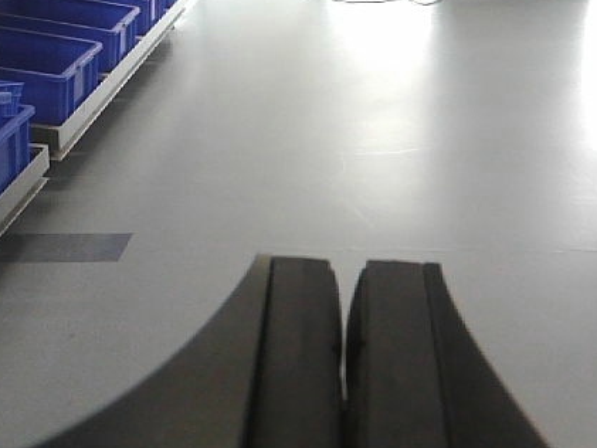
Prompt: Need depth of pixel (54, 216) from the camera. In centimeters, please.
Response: Depth: 201.3 cm.

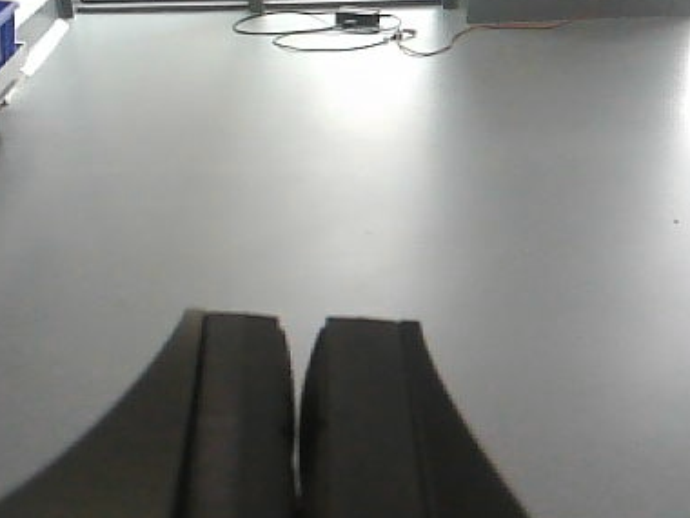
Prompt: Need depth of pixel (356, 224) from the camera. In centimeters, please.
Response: Depth: 205.3 cm.

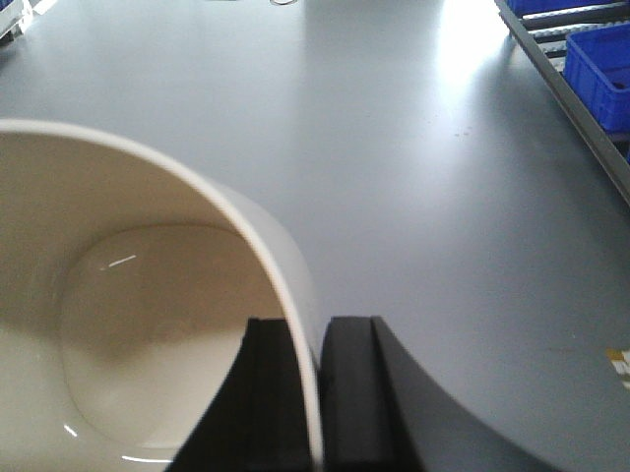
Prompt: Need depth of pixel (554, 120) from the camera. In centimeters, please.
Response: Depth: 195.2 cm.

